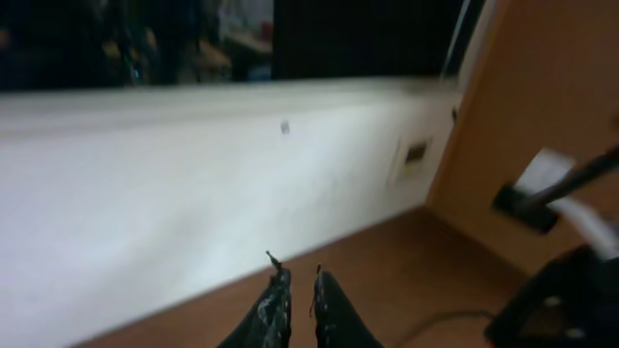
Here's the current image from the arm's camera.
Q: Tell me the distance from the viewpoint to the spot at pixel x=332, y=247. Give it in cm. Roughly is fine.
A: 78 cm
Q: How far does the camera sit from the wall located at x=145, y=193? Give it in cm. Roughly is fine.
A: 45 cm
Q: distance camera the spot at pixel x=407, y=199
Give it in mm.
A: 928 mm
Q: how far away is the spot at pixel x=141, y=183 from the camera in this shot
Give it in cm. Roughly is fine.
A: 44 cm
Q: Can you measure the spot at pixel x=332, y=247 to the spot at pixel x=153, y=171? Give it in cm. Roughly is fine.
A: 47 cm
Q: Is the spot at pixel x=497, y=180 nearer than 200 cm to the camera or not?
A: yes
